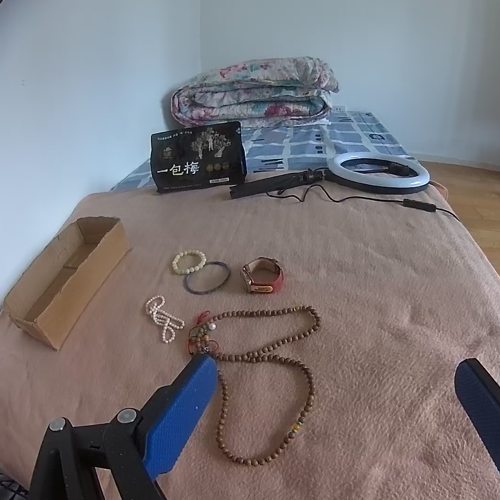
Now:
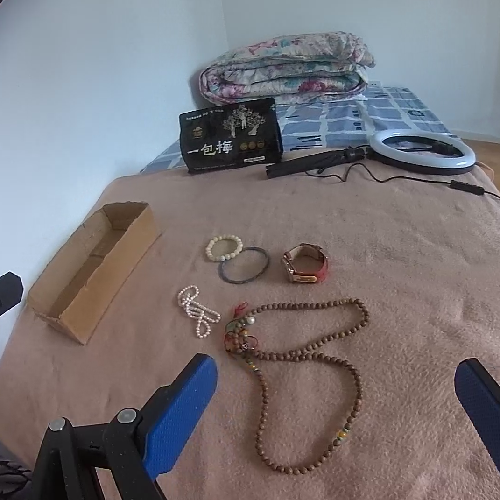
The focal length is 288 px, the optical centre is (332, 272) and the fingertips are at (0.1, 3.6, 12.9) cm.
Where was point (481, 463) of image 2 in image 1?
[434, 455]
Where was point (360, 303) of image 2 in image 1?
[312, 310]
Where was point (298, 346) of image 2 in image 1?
[255, 349]
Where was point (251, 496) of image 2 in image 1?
[214, 488]
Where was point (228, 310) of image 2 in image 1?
[191, 318]
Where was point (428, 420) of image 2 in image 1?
[378, 414]
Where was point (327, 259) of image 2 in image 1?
[282, 272]
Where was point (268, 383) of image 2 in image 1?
[227, 383]
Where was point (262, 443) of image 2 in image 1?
[222, 437]
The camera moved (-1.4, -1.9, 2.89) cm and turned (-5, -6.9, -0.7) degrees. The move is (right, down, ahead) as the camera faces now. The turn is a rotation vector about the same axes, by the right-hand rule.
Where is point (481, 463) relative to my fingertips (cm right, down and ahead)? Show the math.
In image 1: (434, 455)
Lens distortion: too large to triangulate
Estimated depth ~ 19.2 cm
Right of the camera ~ 13.5 cm
Down from the camera ~ 17.3 cm
From the fingertips = (right, down, depth) - fingertips = (13.5, 17.3, 19.2) - (0.1, 3.6, 12.9) = (13.4, 13.7, 6.3) cm
Between the fingers? no
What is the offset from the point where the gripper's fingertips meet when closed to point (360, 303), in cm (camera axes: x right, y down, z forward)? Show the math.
In image 1: (312, 310)
Lens distortion: small
With the camera's turn undone = (312, 310) rotated by (5, 6.9, 0.7) degrees = (346, 285)
Shift in y = 285 - 303 = -18 px
Pixels from centre = 285 - 272 = 13 px
Depth = (focal length * move down - pixels from centre * move ahead) / shift = (288 * (-1.9) - 13 * 2.89) / (-18) = (-547.2 - 37.57) / (-18) = -584.77 / (-18) = 32.5 cm
Right of the camera = (x - centre x) * depth / focal length = (360 - 332) * 32.5 / 288 = 3.2 cm
Down from the camera = (y - centre y) * depth / focal length = (303 - 272) * 32.5 / 288 = 3.5 cm
From the fingertips = (right, down, depth) - fingertips = (3.2, 3.5, 32.5) - (0.1, 3.6, 12.9) = (3.1, -0.1, 19.6) cm
Between the fingers? no
